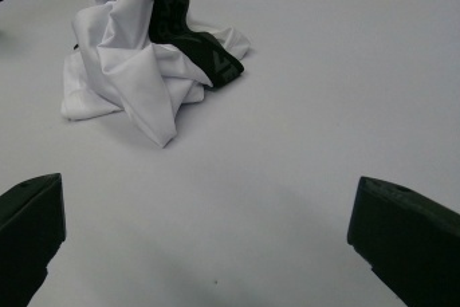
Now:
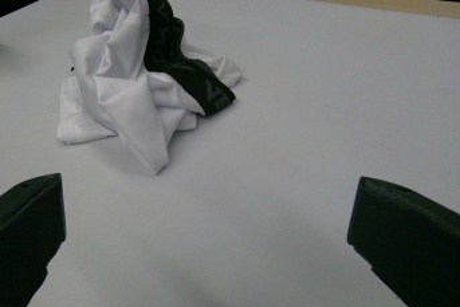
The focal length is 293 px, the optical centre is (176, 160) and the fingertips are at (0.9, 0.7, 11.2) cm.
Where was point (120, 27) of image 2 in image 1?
out of view
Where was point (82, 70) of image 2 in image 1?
[85, 41]
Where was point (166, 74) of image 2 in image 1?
[172, 45]
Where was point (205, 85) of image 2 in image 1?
[212, 56]
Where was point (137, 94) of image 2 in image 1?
[142, 63]
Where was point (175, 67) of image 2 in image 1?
[180, 39]
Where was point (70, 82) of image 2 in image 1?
[73, 58]
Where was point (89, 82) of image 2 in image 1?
[92, 53]
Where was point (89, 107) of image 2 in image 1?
[93, 82]
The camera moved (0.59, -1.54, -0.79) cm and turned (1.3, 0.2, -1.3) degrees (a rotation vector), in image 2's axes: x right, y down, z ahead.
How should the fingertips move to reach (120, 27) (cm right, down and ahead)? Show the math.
Same point in image 1: out of view, so can't triangulate
Depth ≈ 23.4 cm
Right of the camera = (x − centre x) × depth / focal length = (120 − 176) × 23.4 / 293 = -4.5 cm
Down from the camera = (y − centre y) × depth / focal length = (27 − 160) × 23.4 / 293 = -10.6 cm
Offset = (right, down, depth) − fingertips = (-4.5, -10.6, 23.4) − (0.9, 0.7, 11.2) = (-5.4, -11.3, 12.2) cm
Between the fingers? no
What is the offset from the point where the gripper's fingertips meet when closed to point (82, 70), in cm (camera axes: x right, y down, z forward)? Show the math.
Same point in image 1: (85, 41)
Lens distortion: small
Without the rotation = (85, 41) rotated by (-1.3, -0.2, 1.3) degrees = (87, 47)
Disparity in y = 47 − 70 = -23 px
Pixels from centre = 47 − 160 = -113 px
Depth = (focal length × move down − pixels from centre × move ahead) / disparity = (293 × (-1.54) − (-113) × (-0.79)) / (-23) = (-451.22 − 89.27) / (-23) = -540.49 / (-23) = 23.5 cm
Right of the camera = (x − centre x) × depth / focal length = (82 − 176) × 23.5 / 293 = -7.5 cm
Down from the camera = (y − centre y) × depth / focal length = (70 − 160) × 23.5 / 293 = -7.2 cm
Offset = (right, down, depth) − fingertips = (-7.5, -7.2, 23.5) − (0.9, 0.7, 11.2) = (-8.4, -7.9, 12.3) cm
Between the fingers? no
